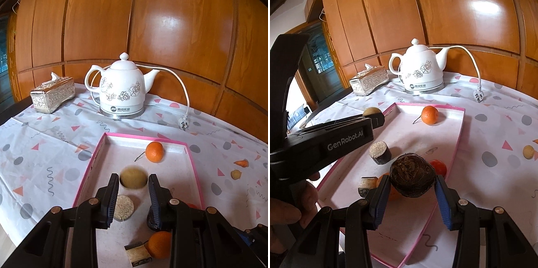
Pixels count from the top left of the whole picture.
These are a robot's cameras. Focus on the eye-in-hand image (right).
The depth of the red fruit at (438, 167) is 168 mm.
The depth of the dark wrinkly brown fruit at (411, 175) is 108 mm.
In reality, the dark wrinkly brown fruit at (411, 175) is 43 mm wide.
